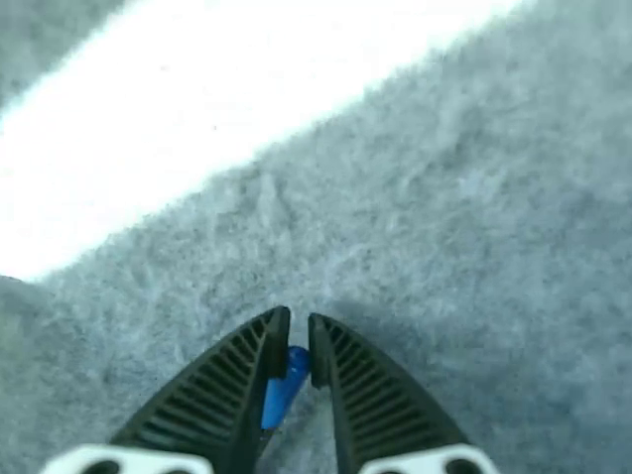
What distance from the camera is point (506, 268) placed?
12.8 cm

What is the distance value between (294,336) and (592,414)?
9.8 cm

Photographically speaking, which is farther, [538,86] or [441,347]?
[441,347]

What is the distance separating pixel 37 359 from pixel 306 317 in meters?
0.104

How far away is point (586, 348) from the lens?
0.436 feet

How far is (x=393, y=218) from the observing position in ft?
0.421

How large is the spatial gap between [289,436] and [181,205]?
0.090 meters

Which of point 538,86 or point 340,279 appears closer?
point 538,86

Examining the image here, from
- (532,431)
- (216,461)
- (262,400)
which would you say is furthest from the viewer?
(532,431)

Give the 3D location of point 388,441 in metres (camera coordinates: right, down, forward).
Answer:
(0.013, 0.038, 0.082)

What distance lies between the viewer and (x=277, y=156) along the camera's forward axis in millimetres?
127

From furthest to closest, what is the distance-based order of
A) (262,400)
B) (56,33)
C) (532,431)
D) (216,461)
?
(532,431), (56,33), (262,400), (216,461)

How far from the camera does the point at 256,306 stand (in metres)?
0.145

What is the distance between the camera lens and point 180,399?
0.090 meters

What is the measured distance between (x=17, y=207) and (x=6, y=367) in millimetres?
67

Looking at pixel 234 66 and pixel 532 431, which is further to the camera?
pixel 532 431

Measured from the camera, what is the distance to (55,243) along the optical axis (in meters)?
0.149

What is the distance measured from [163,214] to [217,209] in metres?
0.018

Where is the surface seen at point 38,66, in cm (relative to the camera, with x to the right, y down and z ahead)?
(-7.9, -4.9, 13.0)

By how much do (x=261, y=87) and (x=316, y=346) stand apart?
0.071 m

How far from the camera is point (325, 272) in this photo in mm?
137

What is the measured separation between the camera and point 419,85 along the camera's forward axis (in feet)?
0.378

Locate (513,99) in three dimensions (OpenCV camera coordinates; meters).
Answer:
(0.050, -0.035, 0.113)
